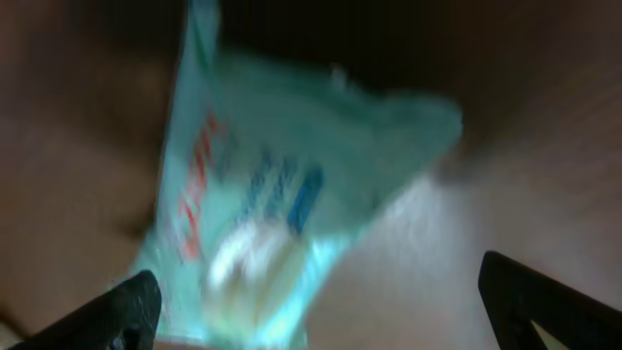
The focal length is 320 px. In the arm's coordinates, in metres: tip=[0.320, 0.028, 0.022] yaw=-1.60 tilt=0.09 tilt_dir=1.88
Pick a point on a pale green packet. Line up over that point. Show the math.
Pale green packet: at (264, 113)
Where the gripper would land: (314, 229)
Error right in the picture: about -0.017 m
Error up in the picture: about 0.046 m
Picture right, in the arm's axes = (cos(yaw), sin(yaw)) = (cos(-1.60), sin(-1.60)) = (-0.029, -1.000)
Picture up, in the arm's axes = (-sin(yaw), cos(yaw)) = (1.000, -0.029)
Move = error right * picture right + error up * picture up = -0.017 * (-0.029, -1.000) + 0.046 * (1.000, -0.029) = (0.046, 0.016) m
Target = tip + move = (0.320, 0.028) + (0.046, 0.016) = (0.366, 0.044) m
Length of the move = sqrt(0.046^2 + 0.016^2) = 0.049 m
Lined up before moving (within 0.02 m)? 0.049 >= 0.02, so no
